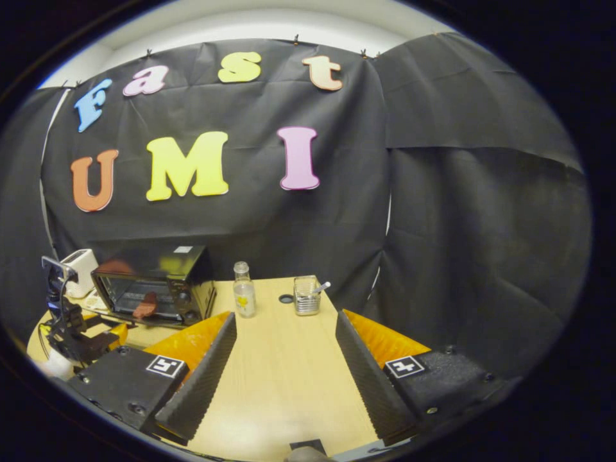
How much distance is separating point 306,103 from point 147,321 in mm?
1120

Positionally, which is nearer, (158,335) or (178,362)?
(178,362)

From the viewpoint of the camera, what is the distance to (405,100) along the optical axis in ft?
2.231

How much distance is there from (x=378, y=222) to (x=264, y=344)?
2.634ft

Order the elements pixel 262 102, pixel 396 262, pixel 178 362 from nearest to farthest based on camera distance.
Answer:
pixel 178 362
pixel 262 102
pixel 396 262

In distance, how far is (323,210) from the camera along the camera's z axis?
0.891 m

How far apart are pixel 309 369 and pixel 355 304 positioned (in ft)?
2.583

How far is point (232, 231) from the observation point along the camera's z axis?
0.797 metres

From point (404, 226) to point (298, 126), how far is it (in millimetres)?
681

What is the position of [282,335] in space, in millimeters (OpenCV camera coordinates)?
(-57, 303, 458)

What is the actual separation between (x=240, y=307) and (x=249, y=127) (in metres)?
0.766

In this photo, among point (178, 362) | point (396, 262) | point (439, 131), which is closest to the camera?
point (178, 362)

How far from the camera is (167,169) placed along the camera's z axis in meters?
0.655

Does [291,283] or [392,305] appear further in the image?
[392,305]

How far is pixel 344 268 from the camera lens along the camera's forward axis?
3.252 feet

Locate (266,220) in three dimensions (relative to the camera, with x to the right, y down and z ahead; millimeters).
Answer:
(-168, -50, 828)

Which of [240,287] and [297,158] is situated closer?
[240,287]

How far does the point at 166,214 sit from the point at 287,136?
24.37 inches

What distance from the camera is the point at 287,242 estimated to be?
87.5 centimetres

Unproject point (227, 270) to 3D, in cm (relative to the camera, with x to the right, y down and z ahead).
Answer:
(-34.5, 19.4, 82.5)

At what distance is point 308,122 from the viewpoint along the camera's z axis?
0.781 m

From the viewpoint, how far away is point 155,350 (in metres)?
0.067

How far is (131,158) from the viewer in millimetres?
577
